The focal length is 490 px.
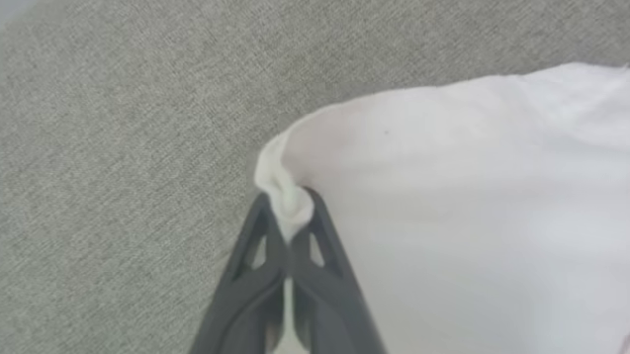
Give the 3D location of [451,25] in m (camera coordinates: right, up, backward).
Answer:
(0.051, 0.057, -0.180)

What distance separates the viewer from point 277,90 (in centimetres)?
18.4

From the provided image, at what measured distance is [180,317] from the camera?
170mm

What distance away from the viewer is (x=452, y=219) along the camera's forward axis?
0.158 m

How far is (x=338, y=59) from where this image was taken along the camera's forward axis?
0.602ft

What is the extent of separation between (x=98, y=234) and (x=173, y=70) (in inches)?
2.79

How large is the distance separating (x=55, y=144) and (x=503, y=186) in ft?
0.567

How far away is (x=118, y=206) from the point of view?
0.603 ft

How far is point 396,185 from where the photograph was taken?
0.160 m

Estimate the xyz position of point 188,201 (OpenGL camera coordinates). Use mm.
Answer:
(-47, -9, -180)

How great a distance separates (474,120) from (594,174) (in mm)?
42

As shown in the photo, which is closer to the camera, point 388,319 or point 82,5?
point 388,319

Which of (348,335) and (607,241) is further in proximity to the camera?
(607,241)

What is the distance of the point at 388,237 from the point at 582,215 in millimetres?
62

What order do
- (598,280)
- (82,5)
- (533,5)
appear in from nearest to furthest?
(598,280) < (533,5) < (82,5)

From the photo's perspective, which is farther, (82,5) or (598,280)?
(82,5)

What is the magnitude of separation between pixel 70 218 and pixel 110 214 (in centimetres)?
1.7

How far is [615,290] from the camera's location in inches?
5.91

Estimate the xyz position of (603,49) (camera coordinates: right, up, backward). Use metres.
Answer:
(0.103, 0.045, -0.170)

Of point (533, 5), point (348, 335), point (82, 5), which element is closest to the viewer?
point (348, 335)

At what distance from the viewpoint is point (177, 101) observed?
0.625 ft

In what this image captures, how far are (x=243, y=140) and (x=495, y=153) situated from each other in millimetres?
89

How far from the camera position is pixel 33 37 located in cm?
21.5
